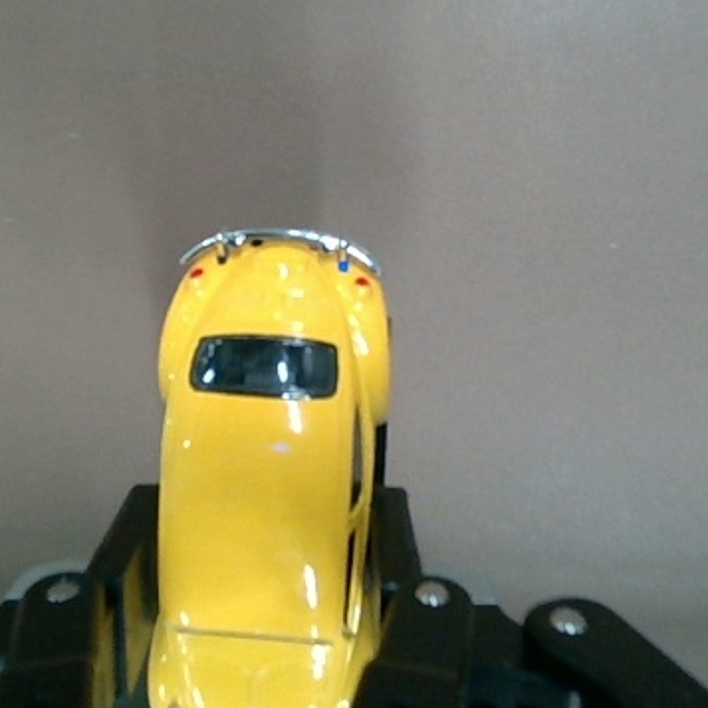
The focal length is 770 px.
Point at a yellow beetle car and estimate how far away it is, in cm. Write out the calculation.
Pixel: (274, 363)
Edges: (161, 475), (373, 482)
Apparent span = √((373 − 161)² + (482 − 475)²) = 212 px
Actual span ≈ 3.9 cm
Depth = focal length × actual span / apparent span = 770 × 3.9 / 212 = 14.2 cm
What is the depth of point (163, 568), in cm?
14.1
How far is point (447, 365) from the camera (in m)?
0.238
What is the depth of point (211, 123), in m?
0.241
